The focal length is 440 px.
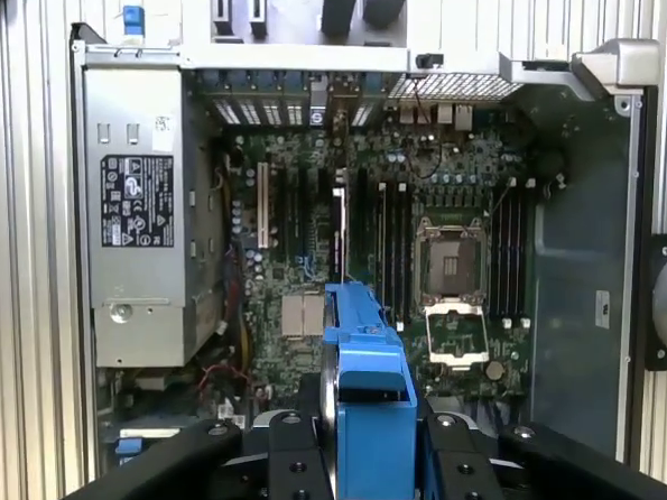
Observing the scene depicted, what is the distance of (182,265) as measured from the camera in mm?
309

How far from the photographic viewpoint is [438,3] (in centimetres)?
48.0

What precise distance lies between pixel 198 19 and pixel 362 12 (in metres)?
0.17

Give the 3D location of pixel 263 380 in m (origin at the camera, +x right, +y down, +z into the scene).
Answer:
(-0.073, 0.137, 0.460)

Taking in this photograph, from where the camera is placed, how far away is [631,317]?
333mm

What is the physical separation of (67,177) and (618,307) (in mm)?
529

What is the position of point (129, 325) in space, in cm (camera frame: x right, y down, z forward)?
(-14.4, 5.4, 30.9)

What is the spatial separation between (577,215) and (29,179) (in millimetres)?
545

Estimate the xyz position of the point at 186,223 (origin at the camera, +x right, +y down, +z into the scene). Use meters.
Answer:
(-0.105, -0.019, 0.316)

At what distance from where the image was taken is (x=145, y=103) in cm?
30.2

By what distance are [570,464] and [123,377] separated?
337 millimetres

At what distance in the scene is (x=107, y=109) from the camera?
0.985 ft

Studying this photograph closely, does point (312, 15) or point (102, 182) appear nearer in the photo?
point (102, 182)

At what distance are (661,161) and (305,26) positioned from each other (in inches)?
16.87

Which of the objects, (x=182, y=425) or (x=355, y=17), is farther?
(x=355, y=17)

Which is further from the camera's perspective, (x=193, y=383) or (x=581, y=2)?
(x=581, y=2)

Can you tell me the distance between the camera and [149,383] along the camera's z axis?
0.37m

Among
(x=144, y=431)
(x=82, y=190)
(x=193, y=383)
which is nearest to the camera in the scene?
(x=82, y=190)

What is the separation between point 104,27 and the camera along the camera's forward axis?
45.7cm

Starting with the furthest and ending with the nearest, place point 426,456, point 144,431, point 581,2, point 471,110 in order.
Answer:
point 581,2 > point 471,110 > point 144,431 > point 426,456

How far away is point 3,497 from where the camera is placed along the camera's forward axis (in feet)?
1.53

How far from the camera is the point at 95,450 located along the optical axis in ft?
1.01

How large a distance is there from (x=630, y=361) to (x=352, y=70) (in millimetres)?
298
